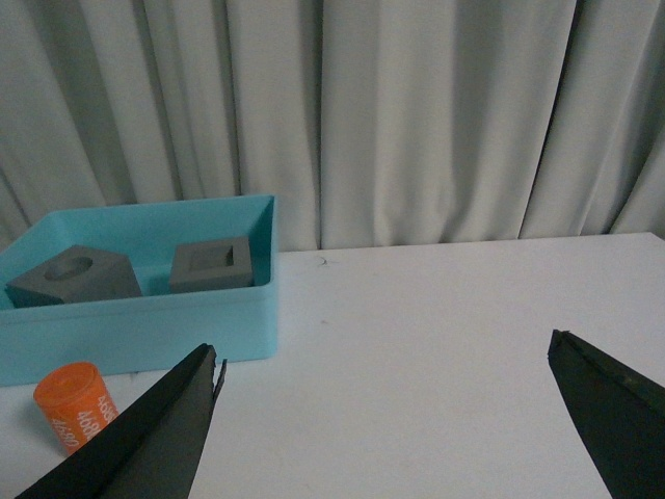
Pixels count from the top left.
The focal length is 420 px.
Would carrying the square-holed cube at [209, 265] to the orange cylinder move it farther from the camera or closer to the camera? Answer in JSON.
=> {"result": "closer"}
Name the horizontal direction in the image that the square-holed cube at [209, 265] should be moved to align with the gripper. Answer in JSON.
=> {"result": "right"}
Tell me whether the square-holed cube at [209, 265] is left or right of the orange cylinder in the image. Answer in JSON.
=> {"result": "right"}
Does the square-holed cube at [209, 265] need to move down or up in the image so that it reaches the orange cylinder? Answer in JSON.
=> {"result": "down"}
